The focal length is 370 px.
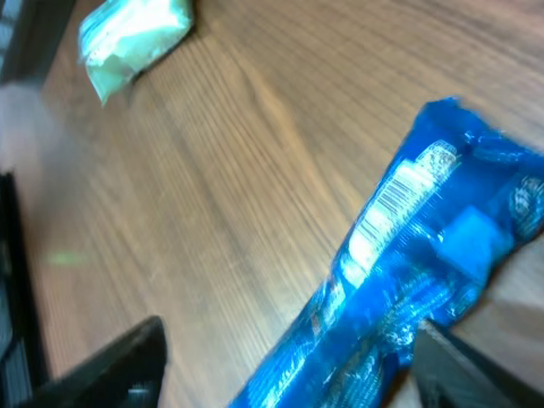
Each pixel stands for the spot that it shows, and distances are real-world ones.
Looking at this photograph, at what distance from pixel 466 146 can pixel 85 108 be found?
14.72 inches

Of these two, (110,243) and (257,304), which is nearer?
(257,304)

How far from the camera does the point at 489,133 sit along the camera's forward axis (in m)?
0.127

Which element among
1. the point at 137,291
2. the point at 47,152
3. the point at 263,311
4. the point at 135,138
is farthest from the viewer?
the point at 47,152

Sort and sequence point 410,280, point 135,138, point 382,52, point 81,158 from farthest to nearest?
1. point 81,158
2. point 135,138
3. point 382,52
4. point 410,280

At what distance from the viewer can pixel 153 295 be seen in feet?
0.888

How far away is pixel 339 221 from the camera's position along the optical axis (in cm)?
17.5

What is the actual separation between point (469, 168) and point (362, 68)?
0.270 ft

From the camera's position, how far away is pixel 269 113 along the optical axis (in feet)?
0.692

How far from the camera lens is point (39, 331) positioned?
1.304ft

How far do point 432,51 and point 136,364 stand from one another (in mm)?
155

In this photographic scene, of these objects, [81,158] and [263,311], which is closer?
[263,311]

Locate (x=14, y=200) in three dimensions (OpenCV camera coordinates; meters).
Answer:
(-0.337, -0.005, 0.493)

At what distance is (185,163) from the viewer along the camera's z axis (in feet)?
0.854

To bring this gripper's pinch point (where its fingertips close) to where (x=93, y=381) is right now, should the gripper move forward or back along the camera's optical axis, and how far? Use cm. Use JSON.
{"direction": "back", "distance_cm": 3.2}

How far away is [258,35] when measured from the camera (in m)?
0.223

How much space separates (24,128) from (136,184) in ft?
1.034

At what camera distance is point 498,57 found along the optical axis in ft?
0.440

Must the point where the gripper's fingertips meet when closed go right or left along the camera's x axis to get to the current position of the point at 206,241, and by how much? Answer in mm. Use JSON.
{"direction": "left", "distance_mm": 45}

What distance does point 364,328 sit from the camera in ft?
0.420

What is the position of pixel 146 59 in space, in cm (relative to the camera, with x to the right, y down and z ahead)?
(-9.4, -10.9, 28.0)

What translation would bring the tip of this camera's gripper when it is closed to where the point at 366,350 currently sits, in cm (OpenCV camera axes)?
(3.0, 1.8, 3.6)

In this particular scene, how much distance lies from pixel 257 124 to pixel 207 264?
0.093 metres

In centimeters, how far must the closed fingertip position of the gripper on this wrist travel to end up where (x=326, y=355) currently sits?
4.7

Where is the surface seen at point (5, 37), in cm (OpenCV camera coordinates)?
(-29.0, -18.1, 41.0)

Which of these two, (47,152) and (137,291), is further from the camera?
(47,152)

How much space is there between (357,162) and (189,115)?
0.140 metres
